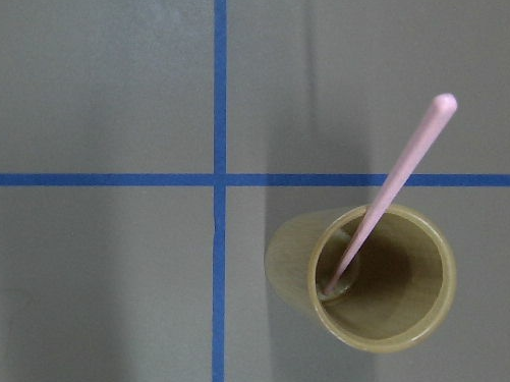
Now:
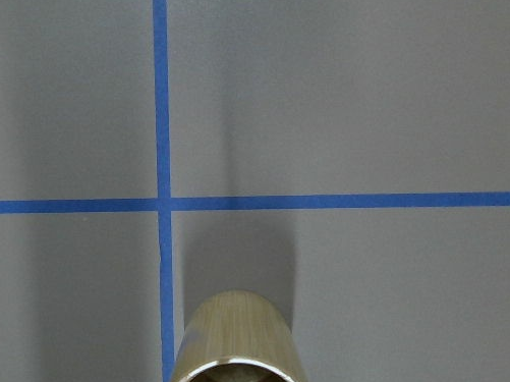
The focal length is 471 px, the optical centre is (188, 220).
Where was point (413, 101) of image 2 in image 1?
[437, 95]
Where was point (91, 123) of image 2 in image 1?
[153, 103]
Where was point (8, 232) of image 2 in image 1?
[66, 204]
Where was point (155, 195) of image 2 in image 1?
[211, 170]
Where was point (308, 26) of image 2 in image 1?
[349, 28]
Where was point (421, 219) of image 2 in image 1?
[447, 197]
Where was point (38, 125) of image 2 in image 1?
[102, 103]
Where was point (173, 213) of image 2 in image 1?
[228, 187]
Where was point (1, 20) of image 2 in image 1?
[73, 7]
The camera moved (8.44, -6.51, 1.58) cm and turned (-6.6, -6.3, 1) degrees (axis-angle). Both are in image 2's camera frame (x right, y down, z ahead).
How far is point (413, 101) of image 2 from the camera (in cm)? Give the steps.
Match in image 1: (437, 95)
Lens distortion: small
Corrected for the turn = (437, 95) rotated by (6.6, 6.3, -1) degrees = (517, 18)
Parallax in x = 517 - 413 = 104 px
Pixels from centre = 517 - 188 = 329 px
Depth = (focal length × move right - pixels from centre × move ahead) / parallax = (471 × 8.44 - 329 × 1.58) / 104 = (3975.24 - 519.82) / 104 = 3455.42 / 104 = 33.2 cm
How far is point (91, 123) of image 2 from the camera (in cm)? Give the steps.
Match in image 1: (153, 103)
Lens distortion: small
Corrected for the turn = (153, 103) rotated by (6.6, 6.3, -1) degrees = (202, 44)
Parallax in x = 202 - 91 = 111 px
Pixels from centre = 202 - 188 = 14 px
Depth = (focal length × move right - pixels from centre × move ahead) / parallax = (471 × 8.44 - 14 × 1.58) / 111 = (3975.24 - 22.12) / 111 = 3953.12 / 111 = 35.6 cm
